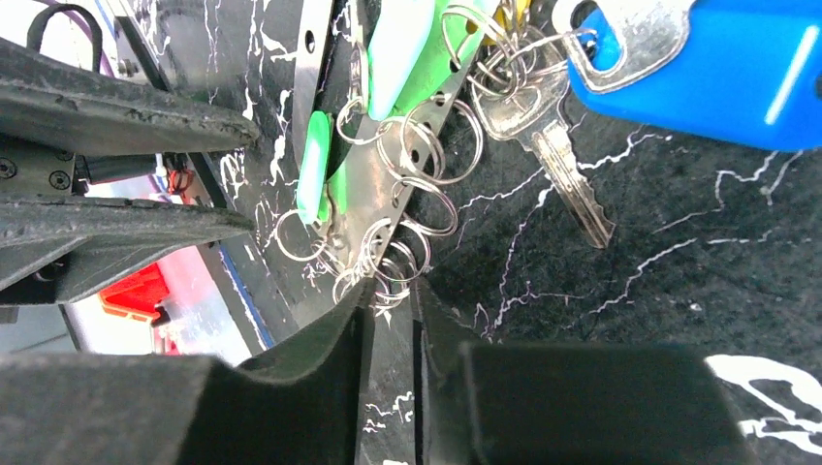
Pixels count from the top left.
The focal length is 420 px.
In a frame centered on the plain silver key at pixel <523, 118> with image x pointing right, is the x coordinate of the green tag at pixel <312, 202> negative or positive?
negative
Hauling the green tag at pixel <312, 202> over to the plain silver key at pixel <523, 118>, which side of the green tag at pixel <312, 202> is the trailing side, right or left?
left
